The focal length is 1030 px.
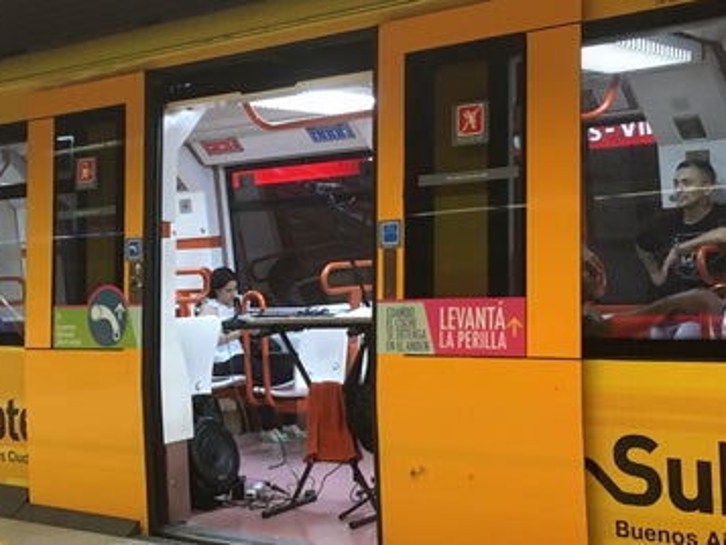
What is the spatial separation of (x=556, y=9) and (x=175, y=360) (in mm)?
2254

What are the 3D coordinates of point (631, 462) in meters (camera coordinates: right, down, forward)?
(0.82, 0.58, 3.22)

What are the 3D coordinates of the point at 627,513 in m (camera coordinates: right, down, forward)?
(0.81, 0.74, 3.24)

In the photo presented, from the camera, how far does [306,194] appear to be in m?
8.19

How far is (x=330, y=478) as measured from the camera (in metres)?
5.88

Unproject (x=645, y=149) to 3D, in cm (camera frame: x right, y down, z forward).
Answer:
(109, -48, 408)

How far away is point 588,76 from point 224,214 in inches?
220

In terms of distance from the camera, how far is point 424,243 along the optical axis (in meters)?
3.57

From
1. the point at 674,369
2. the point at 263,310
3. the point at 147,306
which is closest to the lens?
the point at 674,369

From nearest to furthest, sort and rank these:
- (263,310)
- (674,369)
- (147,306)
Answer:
(674,369) → (147,306) → (263,310)

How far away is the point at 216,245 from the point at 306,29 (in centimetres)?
481

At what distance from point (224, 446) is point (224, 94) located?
1.94 m

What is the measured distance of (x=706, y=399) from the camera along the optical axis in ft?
10.1

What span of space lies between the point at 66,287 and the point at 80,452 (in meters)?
0.76

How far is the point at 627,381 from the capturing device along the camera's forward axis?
10.5ft

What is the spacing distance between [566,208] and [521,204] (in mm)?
153

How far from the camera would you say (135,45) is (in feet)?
14.9

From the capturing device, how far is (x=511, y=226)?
340 cm

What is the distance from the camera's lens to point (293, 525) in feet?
15.6

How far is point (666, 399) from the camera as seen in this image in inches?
124

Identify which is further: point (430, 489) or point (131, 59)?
point (131, 59)

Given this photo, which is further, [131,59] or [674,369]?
[131,59]

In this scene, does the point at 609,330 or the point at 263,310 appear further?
the point at 263,310
